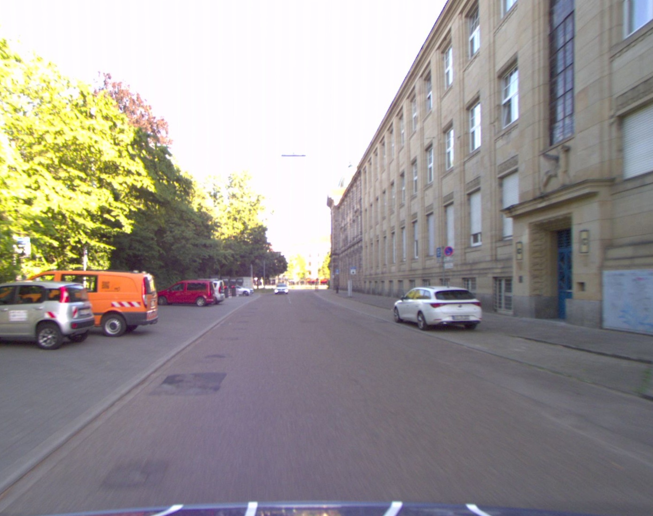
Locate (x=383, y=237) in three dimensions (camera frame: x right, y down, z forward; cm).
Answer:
(489, -182, 4262)

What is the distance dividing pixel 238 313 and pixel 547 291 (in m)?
14.9

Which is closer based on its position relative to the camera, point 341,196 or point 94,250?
point 94,250

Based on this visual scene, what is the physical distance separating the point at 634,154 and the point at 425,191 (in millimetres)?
17054

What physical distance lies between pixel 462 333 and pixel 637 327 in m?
4.08

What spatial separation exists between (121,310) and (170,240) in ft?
62.3

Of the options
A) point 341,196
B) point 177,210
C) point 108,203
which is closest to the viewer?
point 108,203

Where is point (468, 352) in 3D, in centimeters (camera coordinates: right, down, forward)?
(327, 231, 1087)

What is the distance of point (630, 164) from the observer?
42.4 ft

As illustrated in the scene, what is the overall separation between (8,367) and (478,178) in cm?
2013

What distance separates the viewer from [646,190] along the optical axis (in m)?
12.1

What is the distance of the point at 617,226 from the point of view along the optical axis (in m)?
13.0

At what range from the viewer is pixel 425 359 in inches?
375

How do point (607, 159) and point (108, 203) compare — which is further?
point (108, 203)

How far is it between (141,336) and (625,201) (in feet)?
46.1

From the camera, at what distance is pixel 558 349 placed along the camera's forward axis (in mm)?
11048

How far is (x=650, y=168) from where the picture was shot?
12268 mm

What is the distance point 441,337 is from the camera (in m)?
13.5

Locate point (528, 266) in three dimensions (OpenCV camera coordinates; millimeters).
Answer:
(6879, 392, 16636)

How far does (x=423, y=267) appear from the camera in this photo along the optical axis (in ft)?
96.1

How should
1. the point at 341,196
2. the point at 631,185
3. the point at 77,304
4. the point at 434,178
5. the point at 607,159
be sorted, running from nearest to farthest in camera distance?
the point at 77,304 < the point at 631,185 < the point at 607,159 < the point at 434,178 < the point at 341,196

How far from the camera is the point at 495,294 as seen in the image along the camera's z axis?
63.6 feet

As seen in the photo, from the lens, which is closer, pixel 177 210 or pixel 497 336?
pixel 497 336
